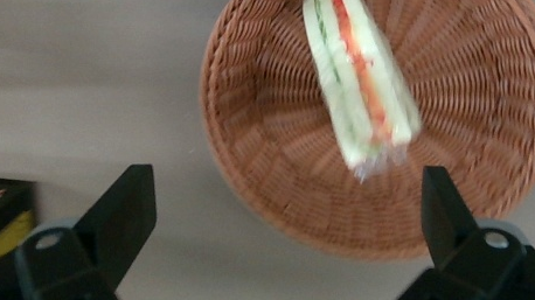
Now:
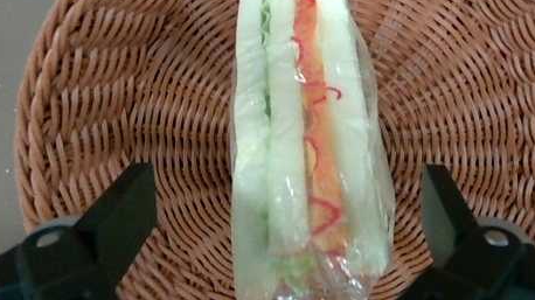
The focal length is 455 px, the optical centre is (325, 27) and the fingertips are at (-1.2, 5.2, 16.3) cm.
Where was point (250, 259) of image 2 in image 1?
[344, 146]
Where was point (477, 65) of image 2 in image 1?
[474, 47]
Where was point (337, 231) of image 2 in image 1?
[385, 127]
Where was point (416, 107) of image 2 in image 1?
[425, 60]
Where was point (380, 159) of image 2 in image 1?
[403, 88]
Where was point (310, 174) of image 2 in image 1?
[367, 105]
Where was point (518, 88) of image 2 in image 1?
[498, 61]
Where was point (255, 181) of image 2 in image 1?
[341, 115]
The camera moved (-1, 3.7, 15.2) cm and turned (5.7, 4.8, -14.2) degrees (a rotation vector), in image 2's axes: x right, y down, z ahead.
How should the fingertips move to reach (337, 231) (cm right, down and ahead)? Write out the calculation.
In image 1: (385, 127)
Lens distortion: small
Corrected for the turn = (385, 127) rotated by (-5.7, -4.8, 14.2) degrees = (315, 182)
Parallax in y = 182 - 231 = -49 px
Pixels from centre = 182 - 27 = 155 px
Depth = (focal length · move down - pixels from centre · move ahead) / parallax = (455 · 3.7 - 155 · 15.2) / (-49) = (1683.5 - 2356) / (-49) = -672.5 / (-49) = 13.7 cm
Right of the camera = (x - centre x) · depth / focal length = (337 - 325) · 13.7 / 455 = 0.4 cm
Down from the camera = (y - centre y) · depth / focal length = (231 - 27) · 13.7 / 455 = 6.1 cm
From the fingertips = (right, down, depth) - fingertips = (0.4, 6.1, 13.7) - (-1.2, 5.2, 16.3) = (1.6, 0.9, -2.6) cm
Between the fingers? maybe
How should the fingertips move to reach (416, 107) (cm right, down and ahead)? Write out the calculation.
In image 1: (425, 60)
Lens distortion: small
Corrected for the turn = (425, 60) rotated by (-5.7, -4.8, 14.2) degrees = (371, 124)
Parallax in x = 371 - 416 = -45 px
Pixels from centre = 371 - 325 = 46 px
Depth = (focal length · move right - pixels from centre · move ahead) / parallax = (455 · (-1) - 46 · 15.2) / (-45) = (-455 - 699.2) / (-45) = -1154.2 / (-45) = 25.6 cm
Right of the camera = (x - centre x) · depth / focal length = (416 - 325) · 25.6 / 455 = 5.1 cm
Down from the camera = (y - centre y) · depth / focal length = (107 - 27) · 25.6 / 455 = 4.5 cm
From the fingertips = (right, down, depth) - fingertips = (5.1, 4.5, 25.6) - (-1.2, 5.2, 16.3) = (6.3, -0.7, 9.3) cm
Between the fingers? no
